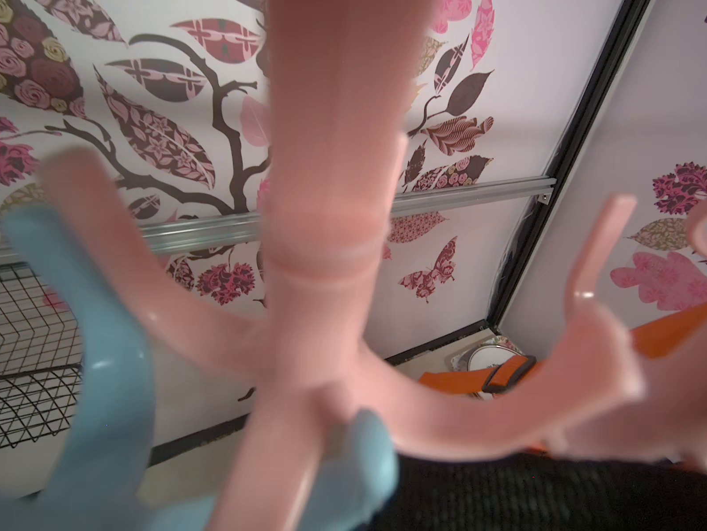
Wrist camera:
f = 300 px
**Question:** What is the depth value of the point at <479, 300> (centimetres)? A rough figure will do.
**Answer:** 88 cm

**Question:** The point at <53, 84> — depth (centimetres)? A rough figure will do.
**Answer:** 29 cm

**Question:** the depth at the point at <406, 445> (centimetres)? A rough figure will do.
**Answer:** 9 cm

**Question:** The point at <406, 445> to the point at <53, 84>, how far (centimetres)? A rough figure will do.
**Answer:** 41 cm

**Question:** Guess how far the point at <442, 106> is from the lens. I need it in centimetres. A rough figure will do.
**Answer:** 47 cm

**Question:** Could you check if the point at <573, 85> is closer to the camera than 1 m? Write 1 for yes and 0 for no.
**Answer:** 1

